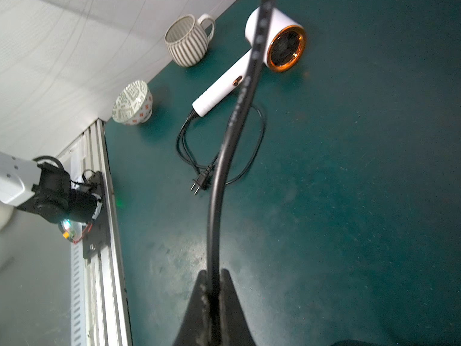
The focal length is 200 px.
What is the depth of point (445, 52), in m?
0.289
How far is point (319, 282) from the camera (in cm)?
25.0
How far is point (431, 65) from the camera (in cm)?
29.0
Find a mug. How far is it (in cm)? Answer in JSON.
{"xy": [188, 41], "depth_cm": 49.2}
